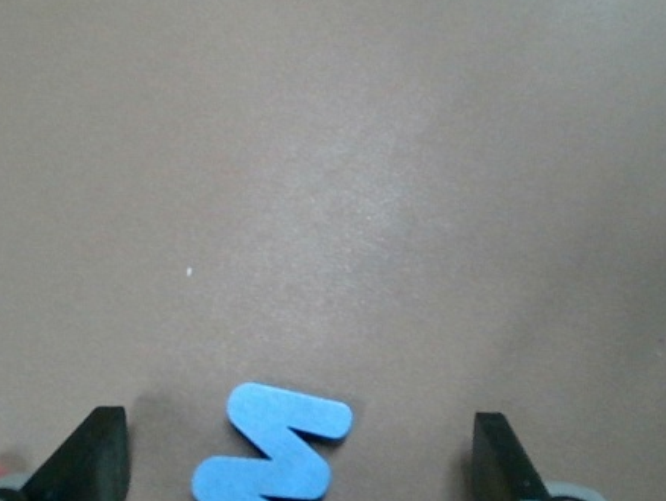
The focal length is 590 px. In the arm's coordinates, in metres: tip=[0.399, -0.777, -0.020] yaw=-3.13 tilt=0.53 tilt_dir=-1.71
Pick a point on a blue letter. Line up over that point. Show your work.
Blue letter: pixel (233, 486)
Going straight down, the gripper lands at: (300, 441)
Offset right in the picture ≈ -0.016 m
Offset up in the picture ≈ -0.011 m
Picture right, in the arm's axes = (cos(yaw), sin(yaw)) = (cos(-3.13), sin(-3.13)) = (-1.000, -0.012)
Picture up, in the arm's axes = (-sin(yaw), cos(yaw)) = (0.012, -1.000)
Move = offset right · picture right + offset up · picture up = -0.016 · (-1.000, -0.012) + (-0.011) · (0.012, -1.000) = (0.016, 0.011) m
Target = tip + move = (0.399, -0.777) + (0.016, 0.011) = (0.415, -0.766) m
Length of the move = √(0.016² + 0.011²) = 0.019 m
Lined up to begin with (within 0.02 m)? 0.019 < 0.02, so yes
